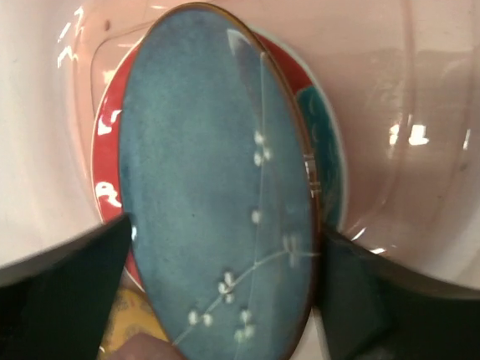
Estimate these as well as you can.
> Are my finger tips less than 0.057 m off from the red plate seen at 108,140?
no
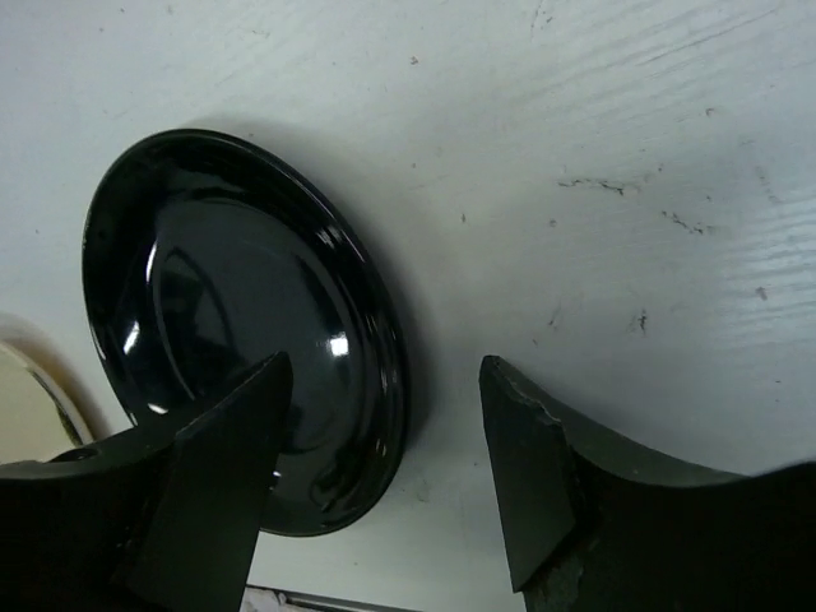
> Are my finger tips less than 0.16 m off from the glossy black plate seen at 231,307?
yes
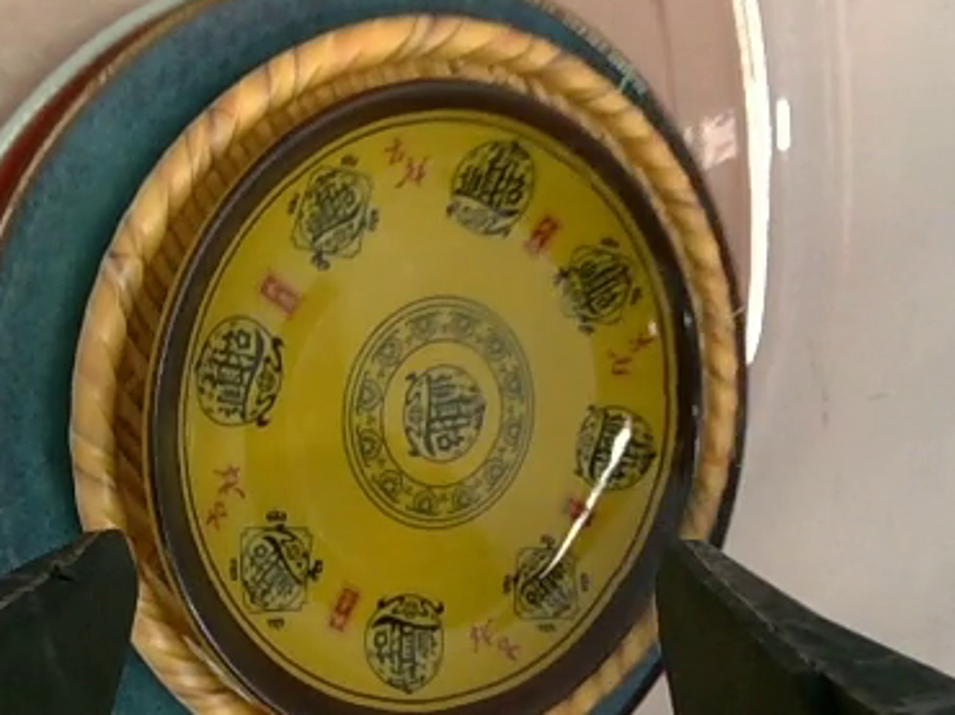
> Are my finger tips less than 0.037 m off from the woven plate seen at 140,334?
no
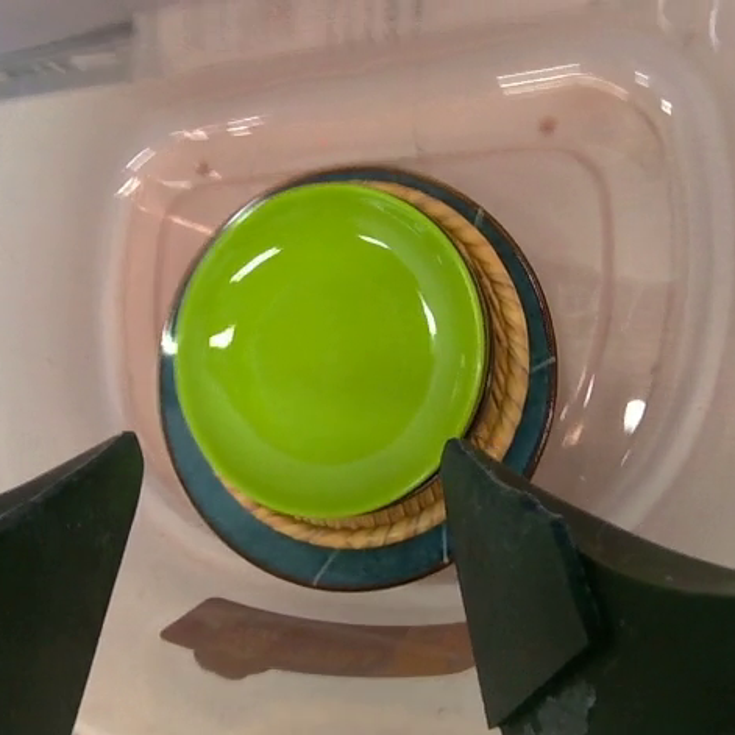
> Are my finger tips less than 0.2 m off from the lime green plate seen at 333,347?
yes
